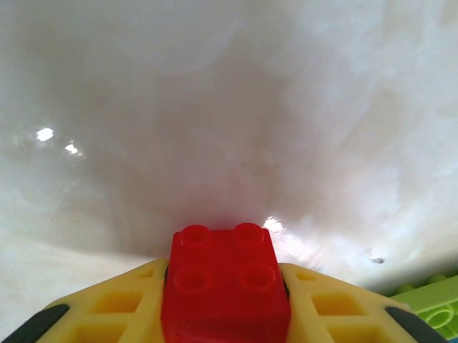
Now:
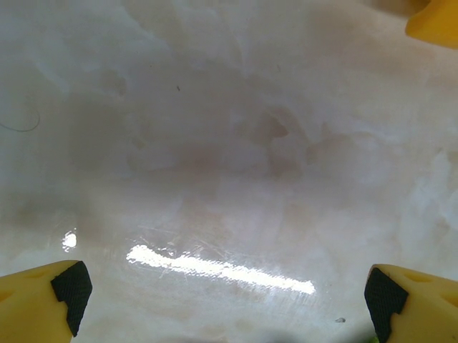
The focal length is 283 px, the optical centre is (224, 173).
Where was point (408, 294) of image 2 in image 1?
on the gripper
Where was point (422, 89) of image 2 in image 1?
out of view
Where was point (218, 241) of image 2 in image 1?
[268, 122]
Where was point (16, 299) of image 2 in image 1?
on the gripper
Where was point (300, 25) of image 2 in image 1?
out of view
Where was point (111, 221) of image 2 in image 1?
[106, 46]
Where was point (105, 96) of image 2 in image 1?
out of view
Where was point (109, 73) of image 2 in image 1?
out of view
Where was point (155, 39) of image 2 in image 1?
out of view
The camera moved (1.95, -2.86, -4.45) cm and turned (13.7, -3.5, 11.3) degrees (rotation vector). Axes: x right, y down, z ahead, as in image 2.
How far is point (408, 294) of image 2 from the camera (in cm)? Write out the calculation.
In image 1: it moves with the camera, so can't triangulate
Depth ≈ 7.3 cm
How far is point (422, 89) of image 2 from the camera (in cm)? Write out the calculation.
In image 1: out of view, so can't triangulate
Depth ≈ 12.9 cm
